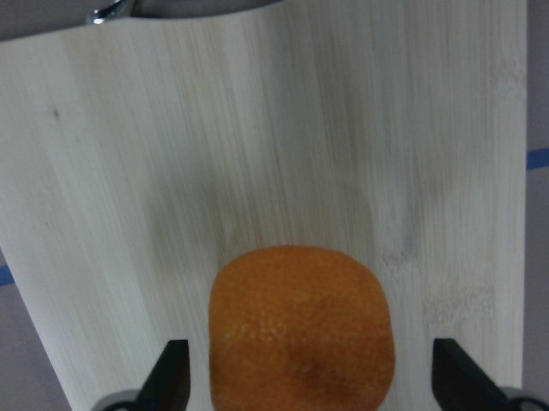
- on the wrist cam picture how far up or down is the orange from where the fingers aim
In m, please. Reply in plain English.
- Offset is 0.019 m up.
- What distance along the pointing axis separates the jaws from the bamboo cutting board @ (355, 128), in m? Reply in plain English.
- Something like 0.009 m.
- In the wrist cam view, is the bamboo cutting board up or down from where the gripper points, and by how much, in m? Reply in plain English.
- Moving 0.089 m up aligns it.
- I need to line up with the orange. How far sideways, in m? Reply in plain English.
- 0.004 m left, roughly.
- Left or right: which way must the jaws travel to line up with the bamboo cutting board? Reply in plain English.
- Pretty sure it's right.
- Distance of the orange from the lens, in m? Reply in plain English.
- Somewhere near 0.127 m.
